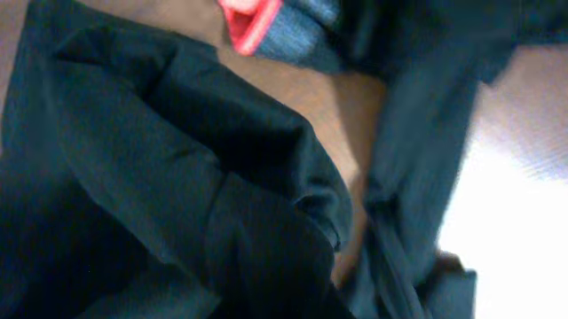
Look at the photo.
The depth of the red-banded garment located at (253, 18) is 22.6 cm.
With point (75, 50) set to zero depth, point (530, 256) sits at 4.8 cm.
In camera coordinates, point (534, 211) has a depth of 25.5 cm.
